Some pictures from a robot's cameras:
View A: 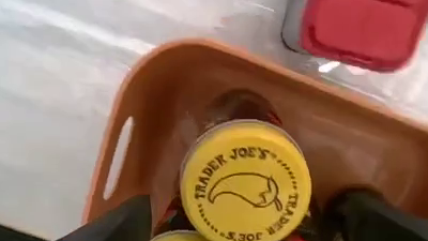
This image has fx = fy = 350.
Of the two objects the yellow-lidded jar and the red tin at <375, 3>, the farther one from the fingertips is the red tin.
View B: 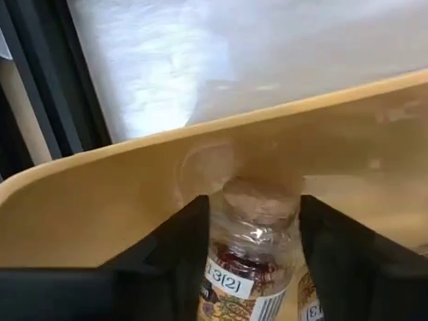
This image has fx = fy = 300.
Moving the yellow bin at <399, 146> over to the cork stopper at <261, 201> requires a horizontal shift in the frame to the left.
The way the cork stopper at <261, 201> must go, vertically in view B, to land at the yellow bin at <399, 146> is up.
